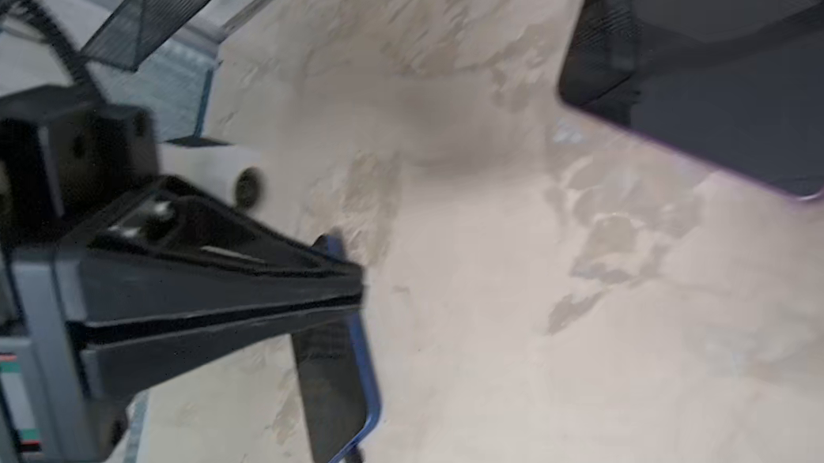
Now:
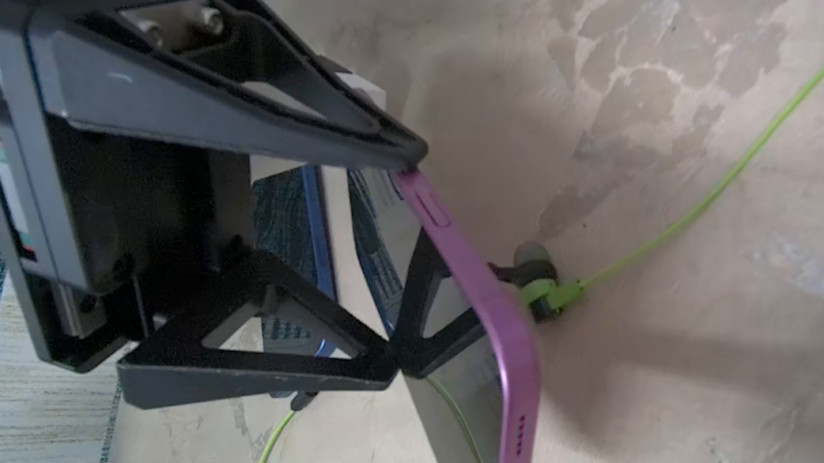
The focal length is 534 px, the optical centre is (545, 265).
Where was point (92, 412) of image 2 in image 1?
out of view
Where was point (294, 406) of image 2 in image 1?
out of view
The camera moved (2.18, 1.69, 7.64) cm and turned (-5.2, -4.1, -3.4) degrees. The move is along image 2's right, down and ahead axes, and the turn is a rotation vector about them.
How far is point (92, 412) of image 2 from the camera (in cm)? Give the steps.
Same point in image 1: out of view, so can't triangulate
Estimated depth ≈ 60.3 cm
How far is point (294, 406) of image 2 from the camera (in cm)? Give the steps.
Same point in image 1: out of view, so can't triangulate
Estimated depth ≈ 28.5 cm
